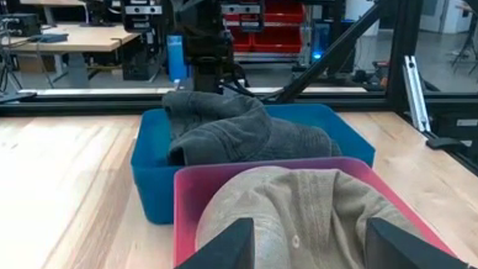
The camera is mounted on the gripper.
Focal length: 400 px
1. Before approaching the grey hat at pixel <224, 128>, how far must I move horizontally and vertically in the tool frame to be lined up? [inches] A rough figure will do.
Go 3 inches left and 2 inches down.
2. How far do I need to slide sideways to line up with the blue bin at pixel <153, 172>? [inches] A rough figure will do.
Close to 5 inches left.
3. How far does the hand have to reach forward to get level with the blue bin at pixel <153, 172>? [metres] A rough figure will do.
Roughly 0.26 metres.
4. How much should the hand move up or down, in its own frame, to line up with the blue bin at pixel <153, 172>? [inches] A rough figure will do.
It's 3 inches down in the gripper's frame.
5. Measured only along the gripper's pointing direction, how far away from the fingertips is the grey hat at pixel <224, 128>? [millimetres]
About 308 millimetres along the axis.
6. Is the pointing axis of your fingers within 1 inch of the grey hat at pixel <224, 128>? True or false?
False.
